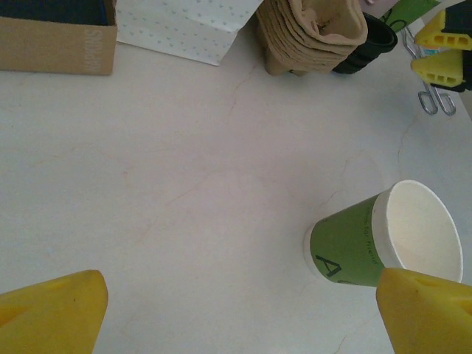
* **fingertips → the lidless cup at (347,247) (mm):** 171
